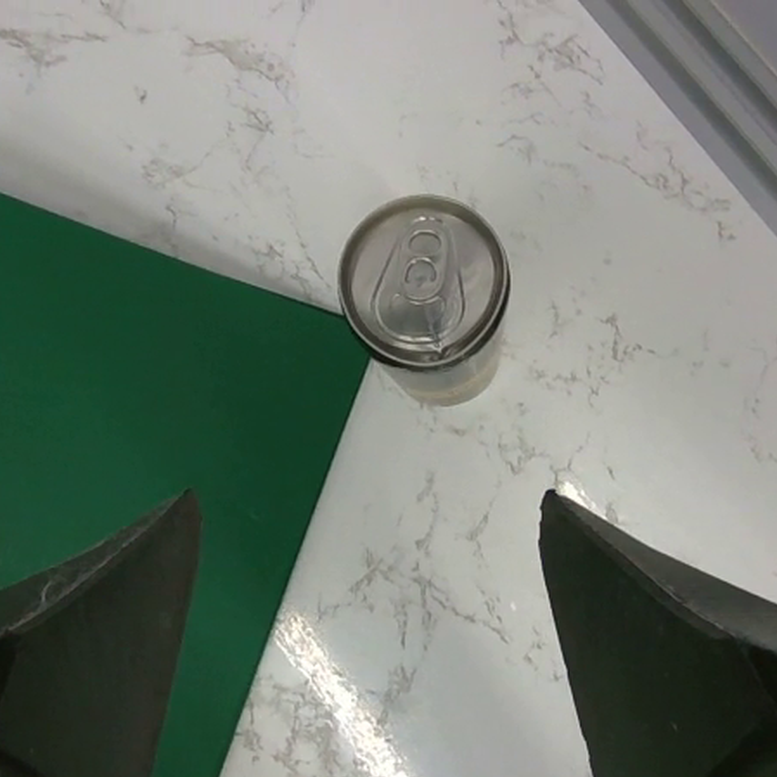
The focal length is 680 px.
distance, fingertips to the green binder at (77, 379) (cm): 26.1
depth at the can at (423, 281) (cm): 21.3
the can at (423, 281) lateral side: right
